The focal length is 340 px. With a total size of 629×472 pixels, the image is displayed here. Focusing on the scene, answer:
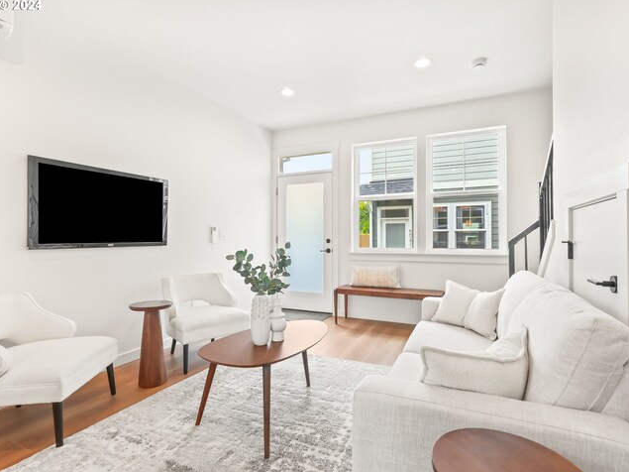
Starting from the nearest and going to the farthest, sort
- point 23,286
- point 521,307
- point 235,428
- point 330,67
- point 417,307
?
1. point 521,307
2. point 235,428
3. point 23,286
4. point 330,67
5. point 417,307

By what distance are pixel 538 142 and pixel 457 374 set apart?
364cm

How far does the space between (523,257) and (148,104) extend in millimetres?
4257

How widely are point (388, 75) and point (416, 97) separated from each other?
0.69 metres

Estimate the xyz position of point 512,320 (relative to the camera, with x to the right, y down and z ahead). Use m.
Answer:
(0.99, 0.42, 1.70)

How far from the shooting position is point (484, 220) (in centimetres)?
409

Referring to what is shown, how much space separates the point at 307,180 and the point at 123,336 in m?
3.07

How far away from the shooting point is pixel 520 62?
10.5ft

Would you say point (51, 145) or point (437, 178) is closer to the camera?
point (51, 145)

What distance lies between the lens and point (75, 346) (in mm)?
2086

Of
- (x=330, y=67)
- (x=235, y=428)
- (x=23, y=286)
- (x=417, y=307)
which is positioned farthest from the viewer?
(x=417, y=307)

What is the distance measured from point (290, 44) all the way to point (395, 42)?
88 centimetres

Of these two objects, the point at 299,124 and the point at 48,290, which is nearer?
the point at 48,290

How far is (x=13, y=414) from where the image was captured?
2.14 metres

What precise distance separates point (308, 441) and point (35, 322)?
189 cm

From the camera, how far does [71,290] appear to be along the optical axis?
104 inches

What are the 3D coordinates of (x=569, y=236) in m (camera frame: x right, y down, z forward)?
(1.36, 0.00, 1.82)

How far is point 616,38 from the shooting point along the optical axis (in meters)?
1.15

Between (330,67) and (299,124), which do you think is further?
(299,124)

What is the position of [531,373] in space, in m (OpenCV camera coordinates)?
(0.73, 0.46, 1.16)

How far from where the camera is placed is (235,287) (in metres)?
4.40

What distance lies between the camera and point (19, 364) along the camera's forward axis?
6.07ft

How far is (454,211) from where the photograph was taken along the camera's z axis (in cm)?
425
